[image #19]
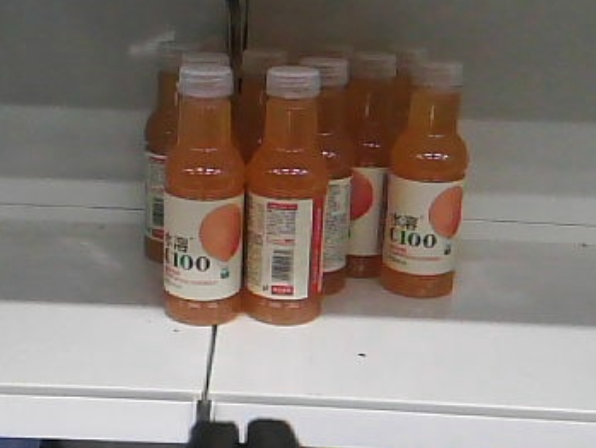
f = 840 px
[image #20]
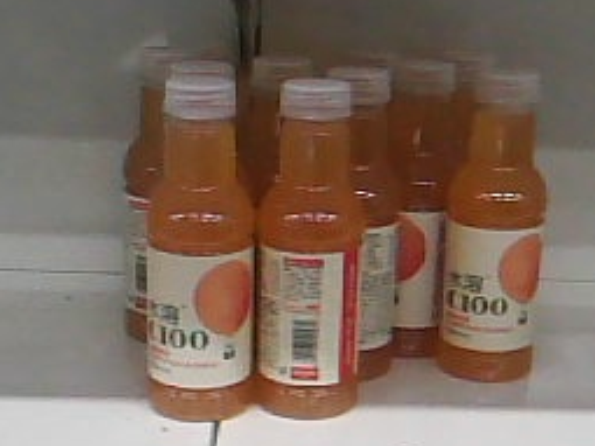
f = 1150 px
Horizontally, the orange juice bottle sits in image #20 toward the right.
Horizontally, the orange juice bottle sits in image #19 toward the left.
